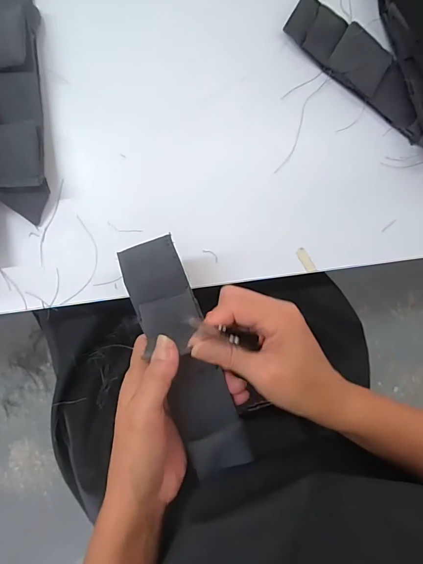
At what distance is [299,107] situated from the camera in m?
0.353

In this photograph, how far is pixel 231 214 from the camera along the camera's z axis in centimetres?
35.6

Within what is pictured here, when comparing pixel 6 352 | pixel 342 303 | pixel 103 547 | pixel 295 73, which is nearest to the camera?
pixel 103 547

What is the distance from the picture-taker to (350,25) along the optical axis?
34.5 cm

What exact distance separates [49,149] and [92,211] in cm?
6.4

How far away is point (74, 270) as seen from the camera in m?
0.336

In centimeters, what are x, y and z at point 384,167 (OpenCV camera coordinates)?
(17.3, -11.4, 37.5)

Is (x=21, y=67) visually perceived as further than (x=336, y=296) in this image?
No

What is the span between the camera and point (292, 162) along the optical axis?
360mm

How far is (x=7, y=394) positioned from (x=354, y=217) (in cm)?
111.0

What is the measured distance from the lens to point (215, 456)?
27.4cm

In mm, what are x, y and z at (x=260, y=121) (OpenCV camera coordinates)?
(46, -150, 351)

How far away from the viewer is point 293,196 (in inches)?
14.34

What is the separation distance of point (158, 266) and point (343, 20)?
0.287 m

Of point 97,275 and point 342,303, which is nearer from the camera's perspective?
point 97,275

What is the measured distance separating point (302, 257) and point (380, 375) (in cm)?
109.2

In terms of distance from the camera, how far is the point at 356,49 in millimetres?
347

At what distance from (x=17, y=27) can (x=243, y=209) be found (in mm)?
231

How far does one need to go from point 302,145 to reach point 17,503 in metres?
1.326

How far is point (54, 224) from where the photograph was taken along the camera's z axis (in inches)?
13.00

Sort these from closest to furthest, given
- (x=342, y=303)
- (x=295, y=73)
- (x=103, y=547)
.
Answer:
1. (x=103, y=547)
2. (x=295, y=73)
3. (x=342, y=303)

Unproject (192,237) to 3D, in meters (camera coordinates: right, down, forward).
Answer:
(-0.018, -0.042, 0.350)

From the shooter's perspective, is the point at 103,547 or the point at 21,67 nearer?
the point at 103,547
